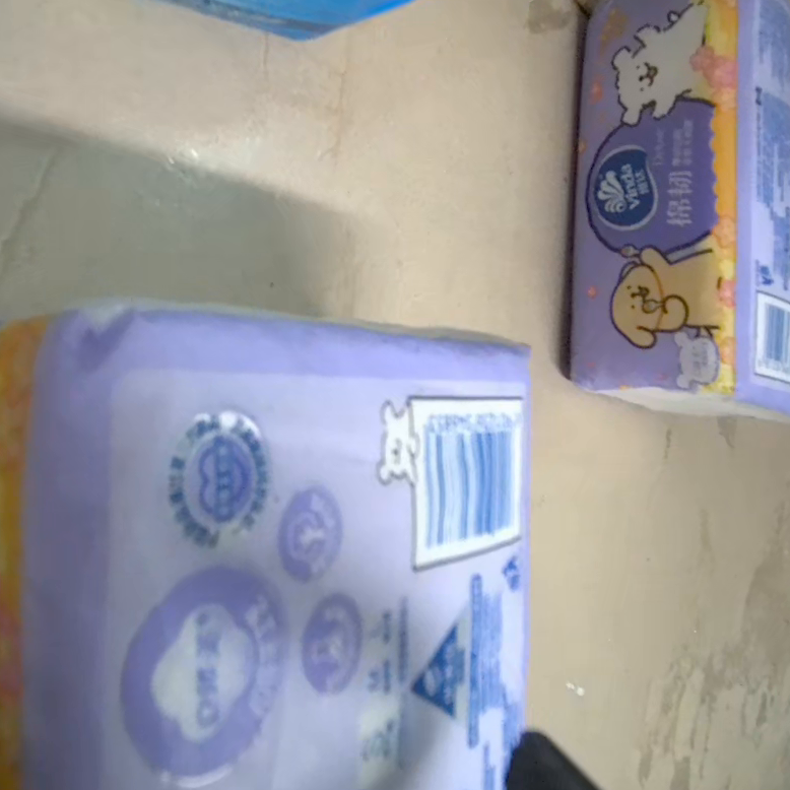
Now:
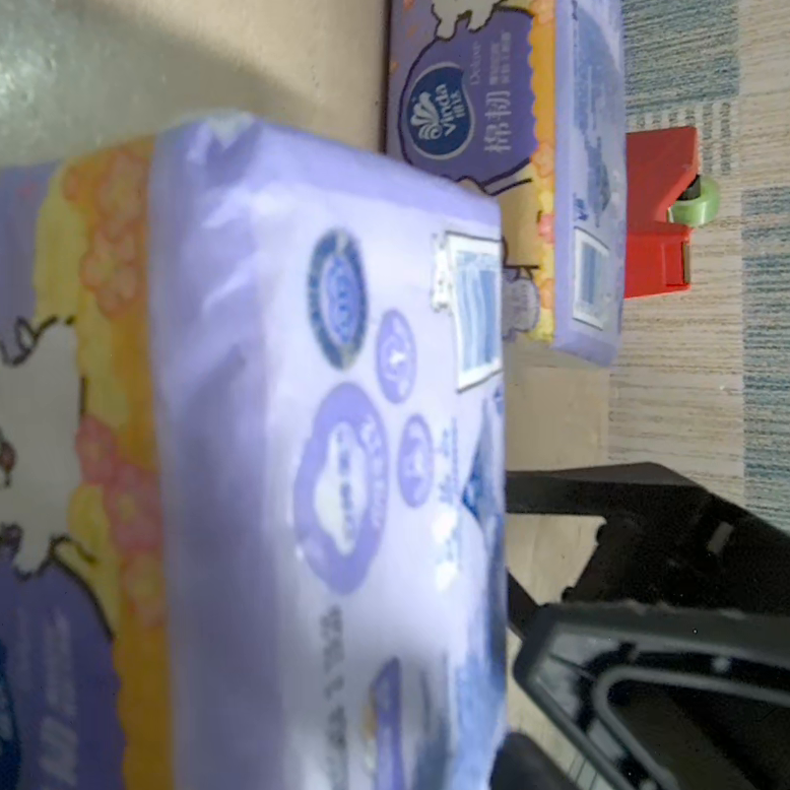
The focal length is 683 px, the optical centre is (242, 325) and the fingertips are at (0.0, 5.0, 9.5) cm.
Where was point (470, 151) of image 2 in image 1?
[653, 224]
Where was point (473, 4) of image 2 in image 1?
[657, 95]
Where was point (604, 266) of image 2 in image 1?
out of view
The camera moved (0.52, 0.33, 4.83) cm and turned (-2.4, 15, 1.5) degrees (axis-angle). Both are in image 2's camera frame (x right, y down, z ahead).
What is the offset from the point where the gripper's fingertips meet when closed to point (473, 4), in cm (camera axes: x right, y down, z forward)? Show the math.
In image 1: (657, 95)
Lens distortion: small
With the camera's turn undone = (657, 95) rotated by (2.4, -15, -1.5) degrees = (440, 82)
Shift in y = 82 - 4 = 78 px
Pixels from centre = 82 - 325 = -243 px
Depth = (focal length * move down - pixels from centre * move ahead) / shift = (683 * 0.33 - (-243) * 4.83) / 78 = (225.39 - (-1173.69)) / 78 = 1399.08 / 78 = 17.9 cm
Right of the camera ≈ 6.1 cm
Down from the camera ≈ -7.9 cm
Offset = (right, down, depth) - fingertips = (6.1, -7.9, 17.9) - (0.0, 5.0, 9.5) = (6.1, -12.9, 8.4) cm
Between the fingers? no
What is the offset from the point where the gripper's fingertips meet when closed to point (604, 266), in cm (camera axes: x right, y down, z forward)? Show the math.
In image 1: out of view, so can't triangulate
Estimated depth ≈ 20.8 cm
Right of the camera = (x - centre x) * depth / focal length = (604 - 242) * 20.8 / 683 = 11.0 cm
Down from the camera = (y - centre y) * depth / focal length = (266 - 325) * 20.8 / 683 = -1.8 cm
Offset = (right, down, depth) - fingertips = (11.0, -1.8, 20.8) - (0.0, 5.0, 9.5) = (11.0, -6.8, 11.3) cm
Between the fingers? no
